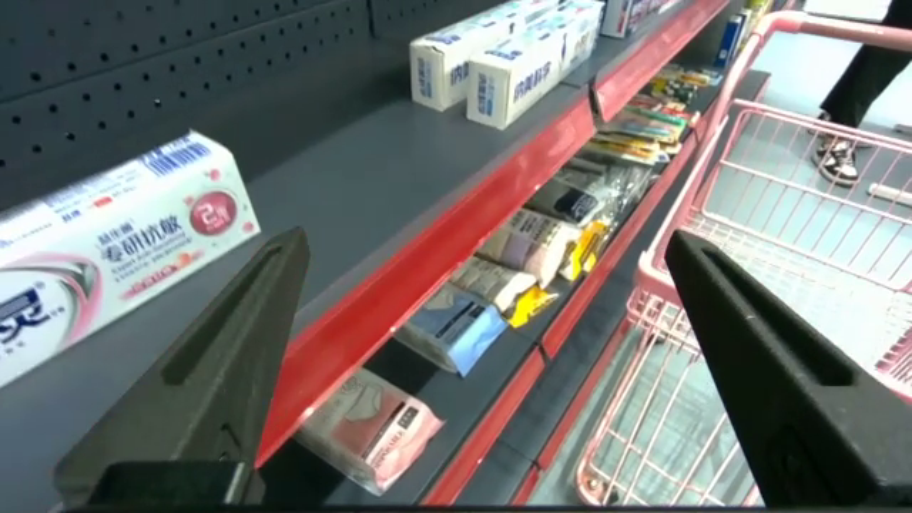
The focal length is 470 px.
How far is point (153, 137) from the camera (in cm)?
42.1
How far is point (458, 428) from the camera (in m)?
0.652
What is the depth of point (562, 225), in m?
0.829
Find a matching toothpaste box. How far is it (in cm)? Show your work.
Pixel: (121, 250)
Edges: (67, 188), (137, 307)
Size in the image = sqrt((137 - 67)^2 + (307 - 188)^2) = 138 px
Physical size ≈ 6.9 cm
Depth = focal length * physical size / size in the image = 470 * 6.9 / 138 = 23.5 cm
